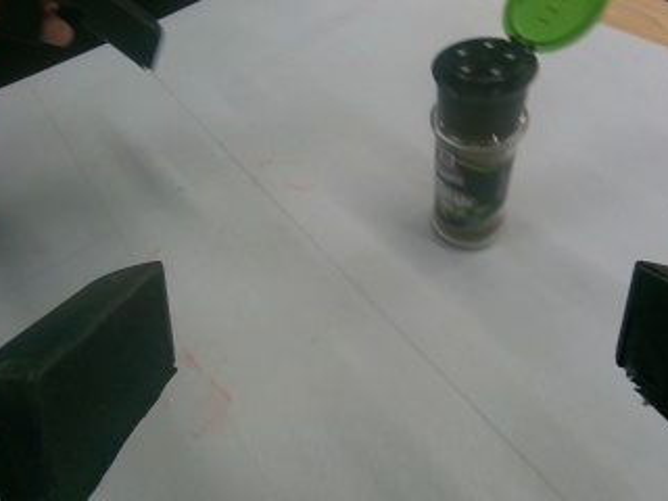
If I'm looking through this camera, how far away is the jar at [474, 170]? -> 20.1 cm
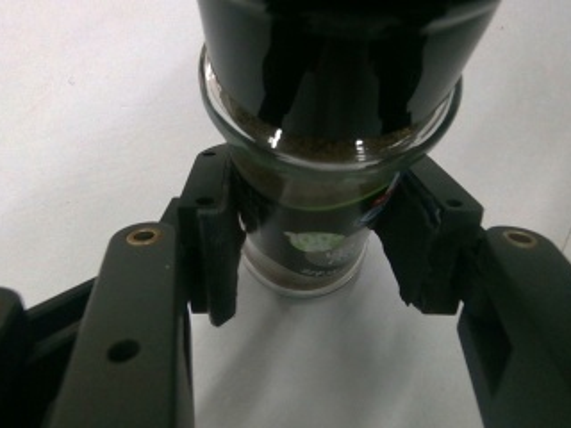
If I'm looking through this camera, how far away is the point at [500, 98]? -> 16.3 cm
